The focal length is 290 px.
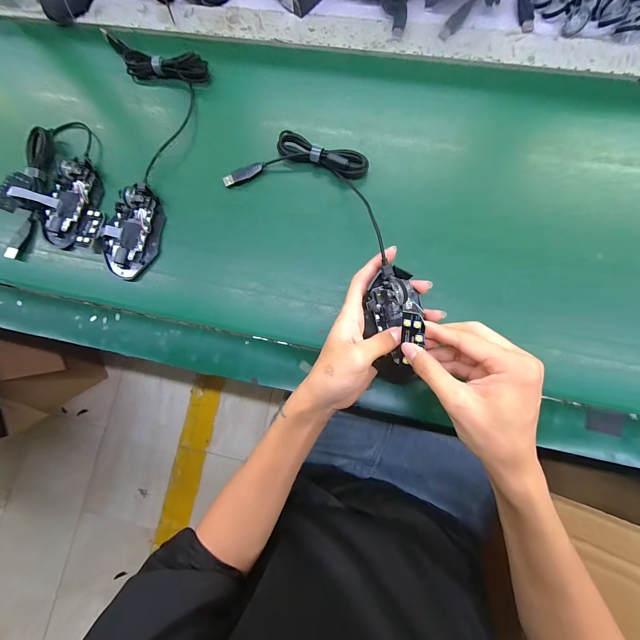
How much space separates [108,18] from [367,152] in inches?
17.35

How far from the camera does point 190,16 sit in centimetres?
40.2

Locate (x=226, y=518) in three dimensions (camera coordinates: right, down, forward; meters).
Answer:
(-0.092, 0.195, 0.287)

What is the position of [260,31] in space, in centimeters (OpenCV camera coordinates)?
(-8.2, -40.2, 39.1)

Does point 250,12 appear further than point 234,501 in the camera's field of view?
Yes

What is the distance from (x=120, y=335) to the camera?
0.350 m

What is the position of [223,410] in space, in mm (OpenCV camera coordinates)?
(-353, 330, 1062)

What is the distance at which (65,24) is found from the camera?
42.8 centimetres

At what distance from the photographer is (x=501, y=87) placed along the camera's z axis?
353 millimetres

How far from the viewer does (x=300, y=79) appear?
378 millimetres

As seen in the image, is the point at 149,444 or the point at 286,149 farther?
the point at 149,444

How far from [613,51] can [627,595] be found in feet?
1.977

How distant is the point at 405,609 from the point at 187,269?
0.402 meters

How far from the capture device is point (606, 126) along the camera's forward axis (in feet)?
1.106

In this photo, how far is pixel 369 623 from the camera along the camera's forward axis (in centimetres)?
23.2

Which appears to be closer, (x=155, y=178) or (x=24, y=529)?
(x=155, y=178)

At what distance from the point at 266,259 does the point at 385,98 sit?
25.7 cm

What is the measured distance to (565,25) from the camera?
1.145 ft

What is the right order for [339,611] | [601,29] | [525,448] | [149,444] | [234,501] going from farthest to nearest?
[149,444] > [601,29] > [234,501] > [339,611] > [525,448]

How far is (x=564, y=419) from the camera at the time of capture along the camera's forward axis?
29.7cm

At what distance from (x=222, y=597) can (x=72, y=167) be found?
1.636 feet

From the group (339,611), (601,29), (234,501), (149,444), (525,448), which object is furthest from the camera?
(149,444)

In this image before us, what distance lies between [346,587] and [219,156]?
18.92 inches
